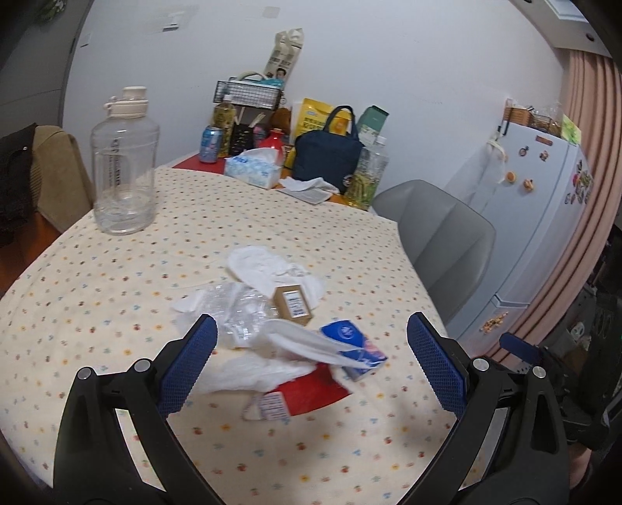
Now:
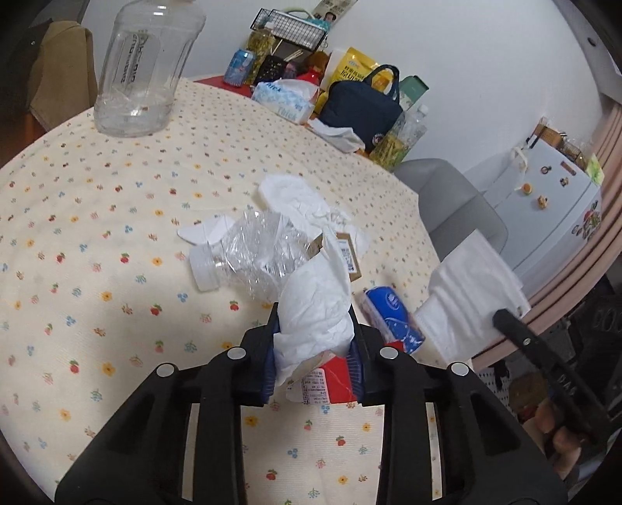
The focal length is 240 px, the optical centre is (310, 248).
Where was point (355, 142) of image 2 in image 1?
[328, 189]
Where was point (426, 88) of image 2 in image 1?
[386, 115]
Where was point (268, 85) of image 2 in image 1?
[235, 158]
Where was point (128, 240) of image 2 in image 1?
[137, 315]
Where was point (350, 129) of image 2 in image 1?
[320, 178]
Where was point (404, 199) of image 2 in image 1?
[380, 231]
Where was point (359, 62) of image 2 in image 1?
[316, 110]
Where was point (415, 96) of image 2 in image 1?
[378, 125]
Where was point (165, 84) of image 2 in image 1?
[144, 184]
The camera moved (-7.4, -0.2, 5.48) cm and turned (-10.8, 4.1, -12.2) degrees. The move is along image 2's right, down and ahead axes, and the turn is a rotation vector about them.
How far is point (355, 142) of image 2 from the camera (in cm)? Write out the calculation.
Same point in image 1: (328, 189)
Lens distortion: too large to triangulate
Estimated depth ≈ 64.5 cm
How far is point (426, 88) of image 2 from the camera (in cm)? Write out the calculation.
Same point in image 1: (386, 115)
Lens distortion: too large to triangulate
Estimated depth ≈ 72.5 cm
